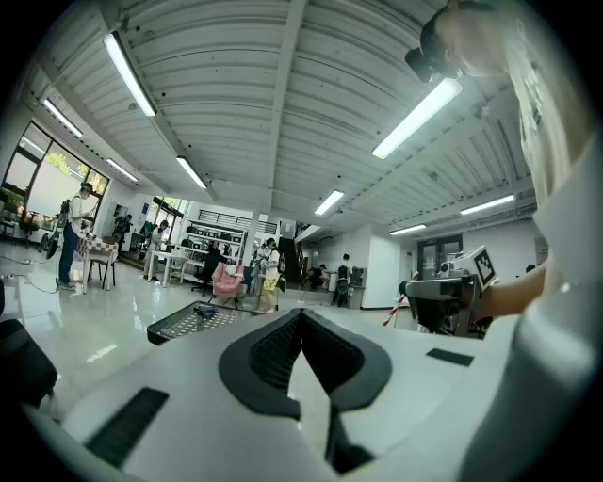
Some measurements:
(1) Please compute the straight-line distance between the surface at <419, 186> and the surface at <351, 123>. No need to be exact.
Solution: About 6 ft.
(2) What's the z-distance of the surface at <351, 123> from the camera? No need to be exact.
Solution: About 5 ft.
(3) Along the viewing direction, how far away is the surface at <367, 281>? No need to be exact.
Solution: About 14 ft.
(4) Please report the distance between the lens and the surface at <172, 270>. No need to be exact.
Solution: About 11 ft.
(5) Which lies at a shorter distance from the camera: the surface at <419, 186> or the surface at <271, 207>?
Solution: The surface at <419, 186>.
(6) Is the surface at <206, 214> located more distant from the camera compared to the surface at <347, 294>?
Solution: Yes.
